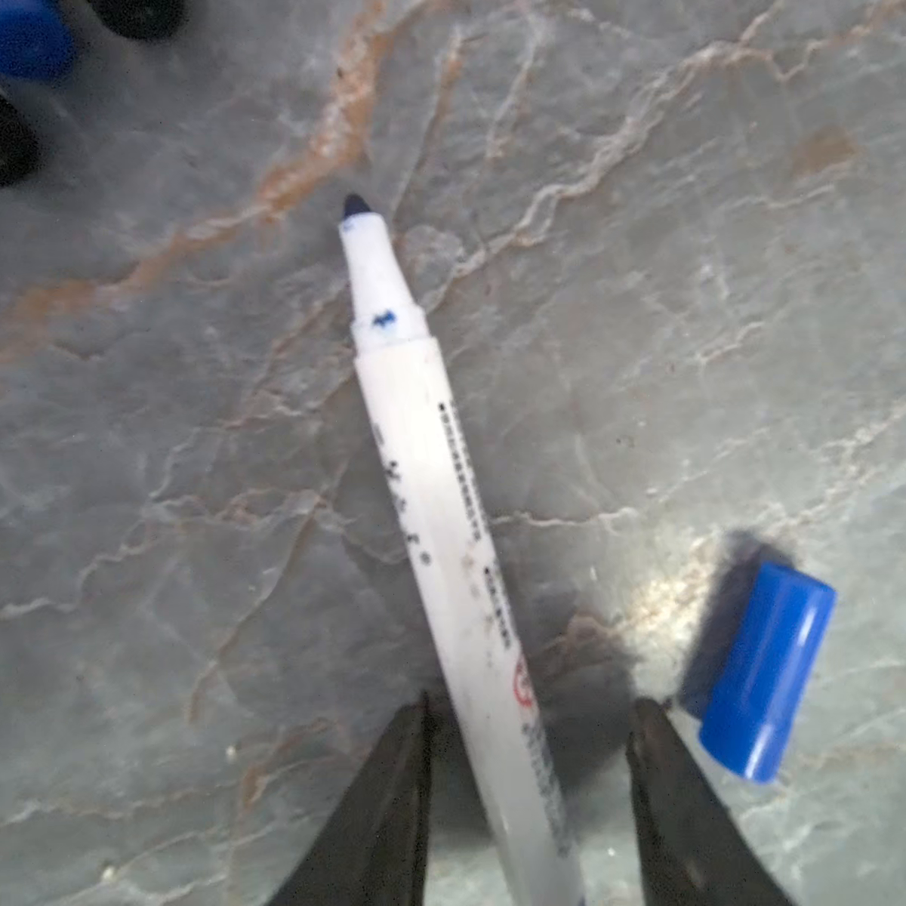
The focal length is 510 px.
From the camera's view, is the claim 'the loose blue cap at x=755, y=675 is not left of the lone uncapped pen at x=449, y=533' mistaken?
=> no
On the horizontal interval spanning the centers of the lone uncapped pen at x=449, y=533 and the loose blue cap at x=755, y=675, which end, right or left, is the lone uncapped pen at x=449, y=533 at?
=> left
